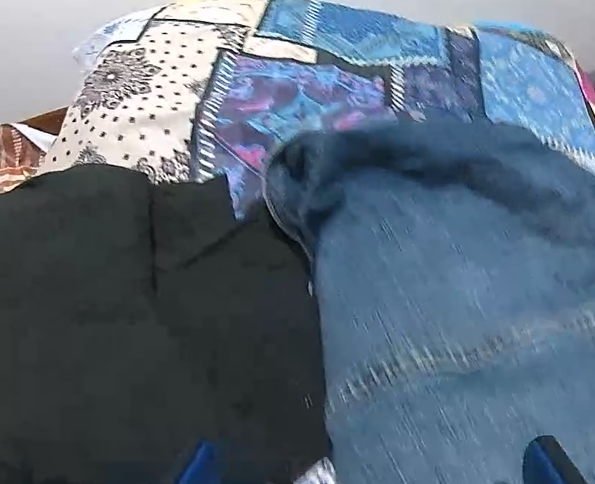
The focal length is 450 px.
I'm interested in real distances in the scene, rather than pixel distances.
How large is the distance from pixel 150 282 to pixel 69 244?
65 millimetres

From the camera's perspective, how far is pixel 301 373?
0.213 meters

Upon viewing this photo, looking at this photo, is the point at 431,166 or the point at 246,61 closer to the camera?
the point at 431,166

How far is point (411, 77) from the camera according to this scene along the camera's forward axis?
506 millimetres

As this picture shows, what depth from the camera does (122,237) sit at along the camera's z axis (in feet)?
0.987

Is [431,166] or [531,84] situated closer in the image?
[431,166]

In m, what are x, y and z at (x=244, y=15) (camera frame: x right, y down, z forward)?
(-0.079, -0.303, 0.542)

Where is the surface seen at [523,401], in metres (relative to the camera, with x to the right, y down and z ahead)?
(0.084, 0.058, 0.144)

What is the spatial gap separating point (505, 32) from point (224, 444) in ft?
2.281

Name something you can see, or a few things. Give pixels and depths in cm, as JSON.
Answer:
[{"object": "patchwork bedspread", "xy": [341, 73], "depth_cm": 48.9}, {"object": "folded black garment", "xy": [108, 320], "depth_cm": 23.1}]

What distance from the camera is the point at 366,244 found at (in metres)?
0.228

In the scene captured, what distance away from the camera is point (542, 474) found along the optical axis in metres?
0.081

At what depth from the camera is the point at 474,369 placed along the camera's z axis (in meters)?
0.159

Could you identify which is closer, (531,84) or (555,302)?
(555,302)

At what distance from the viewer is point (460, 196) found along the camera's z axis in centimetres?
23.1

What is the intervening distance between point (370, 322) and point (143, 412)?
11.2 centimetres

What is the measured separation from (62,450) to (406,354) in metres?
0.166

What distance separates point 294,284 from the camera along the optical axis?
0.891 ft
